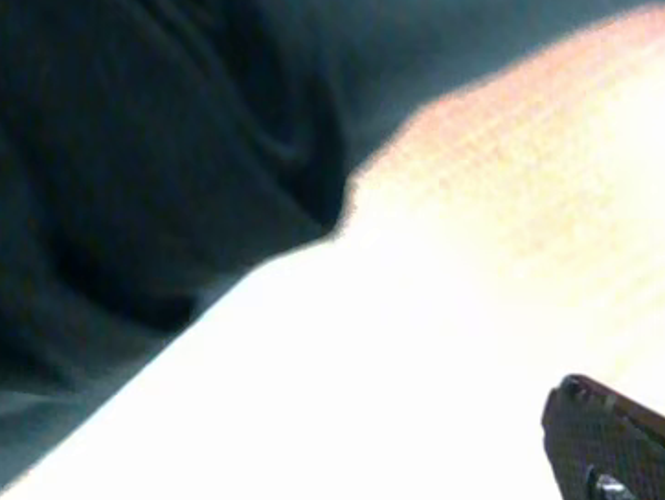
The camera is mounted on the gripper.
in-plane offset from the tool axis to the cloth at (x=48, y=78): left by 4.5 cm; up by 4.0 cm
forward TCP travel left to the cloth at (x=48, y=78): 5.2 cm
